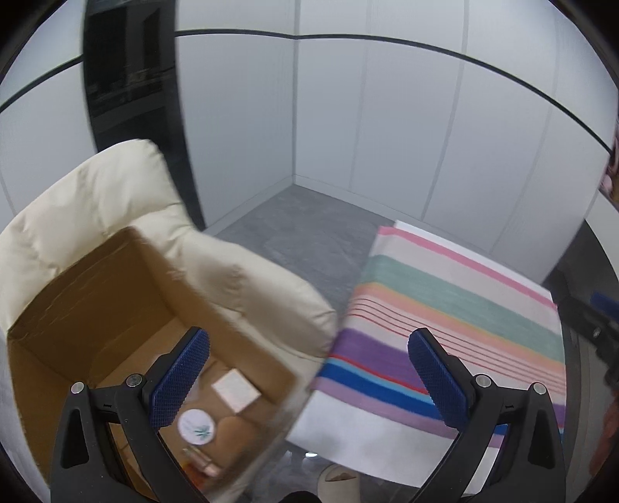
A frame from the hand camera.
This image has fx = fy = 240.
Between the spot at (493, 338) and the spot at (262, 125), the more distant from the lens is the spot at (262, 125).
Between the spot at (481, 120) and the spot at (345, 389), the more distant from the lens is the spot at (481, 120).
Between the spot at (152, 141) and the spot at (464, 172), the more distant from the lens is the spot at (464, 172).
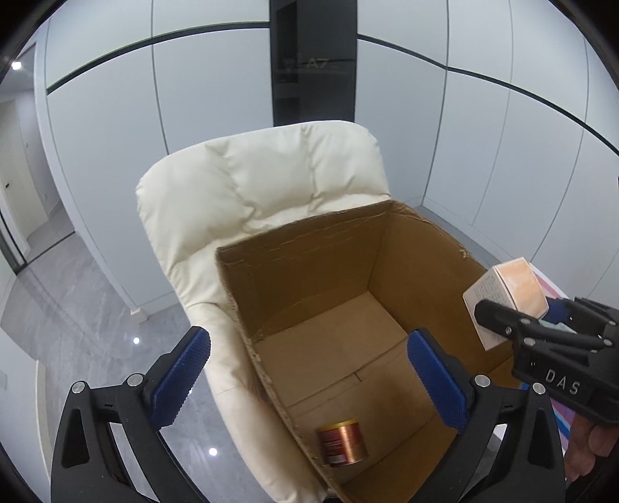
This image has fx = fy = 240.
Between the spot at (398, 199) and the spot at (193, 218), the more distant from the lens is the spot at (398, 199).
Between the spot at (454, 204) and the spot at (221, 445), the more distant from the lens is the spot at (454, 204).
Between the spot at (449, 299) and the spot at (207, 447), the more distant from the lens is the spot at (207, 447).
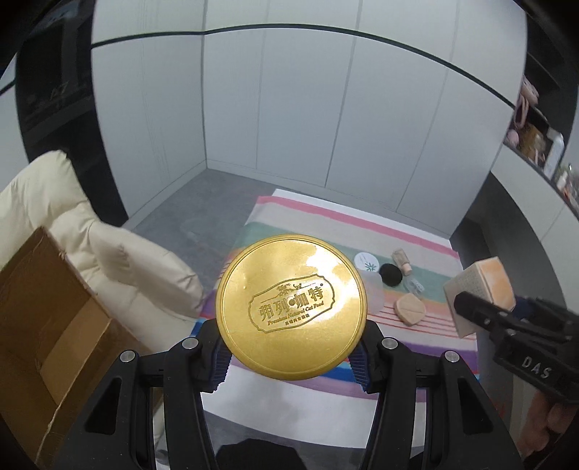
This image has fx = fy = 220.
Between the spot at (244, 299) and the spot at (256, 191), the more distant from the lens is the spot at (256, 191).
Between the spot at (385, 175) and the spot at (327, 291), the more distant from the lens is the spot at (385, 175).
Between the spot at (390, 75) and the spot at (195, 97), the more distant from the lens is the spot at (195, 97).
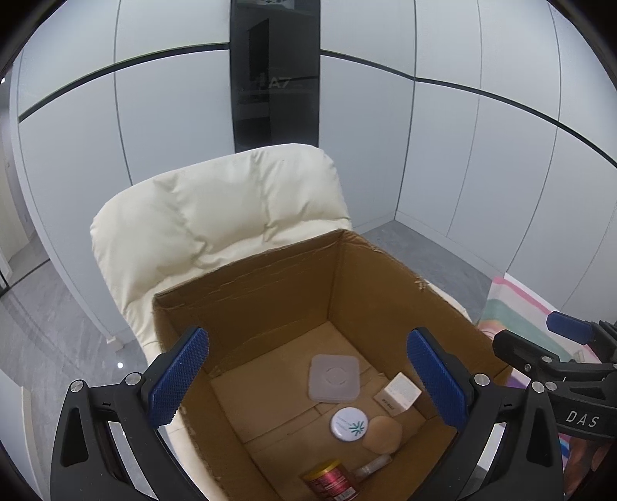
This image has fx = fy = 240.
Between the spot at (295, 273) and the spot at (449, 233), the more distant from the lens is the spot at (449, 233).
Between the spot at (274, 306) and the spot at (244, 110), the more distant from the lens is the spot at (244, 110).
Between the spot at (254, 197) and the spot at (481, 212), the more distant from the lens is the spot at (481, 212).
